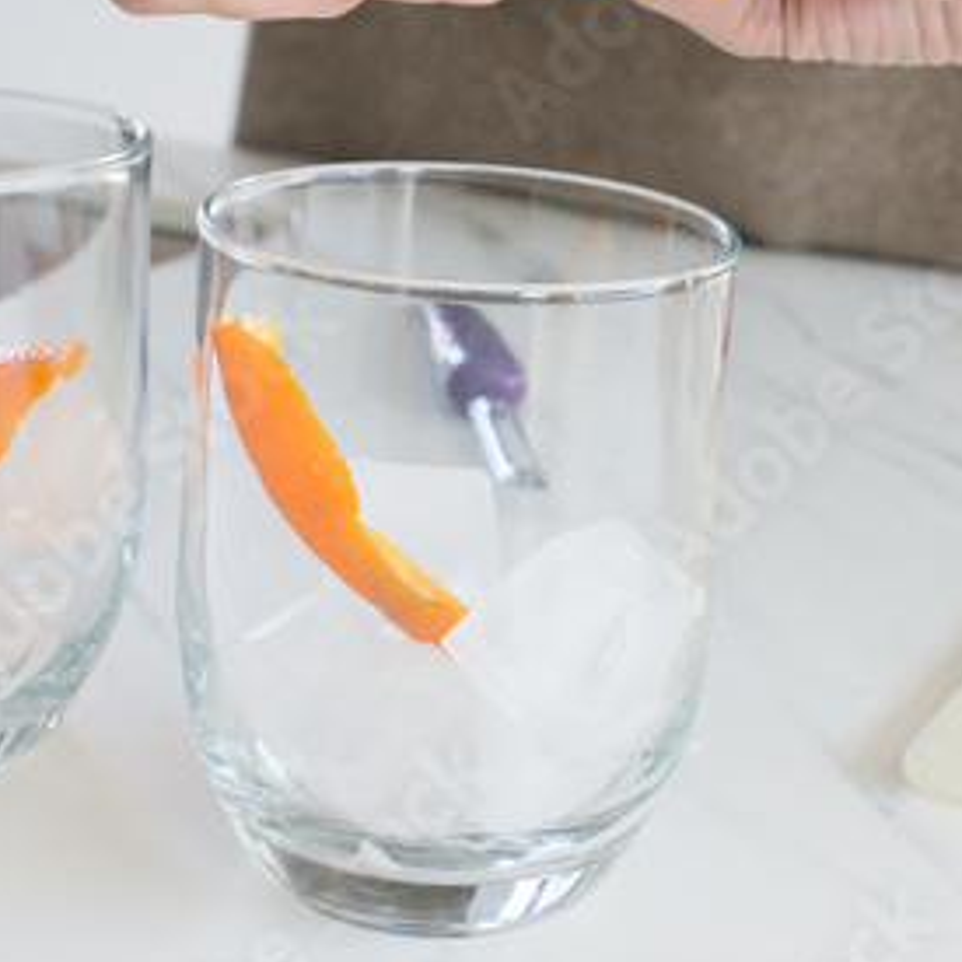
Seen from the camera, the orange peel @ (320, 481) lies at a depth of 15.7 in.
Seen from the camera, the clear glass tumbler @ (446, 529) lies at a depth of 16.0 in.
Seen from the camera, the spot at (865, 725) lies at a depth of 19.7 in.
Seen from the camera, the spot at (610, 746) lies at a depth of 16.0 in.
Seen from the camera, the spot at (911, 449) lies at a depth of 25.3 in.
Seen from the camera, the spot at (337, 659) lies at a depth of 15.8 in.
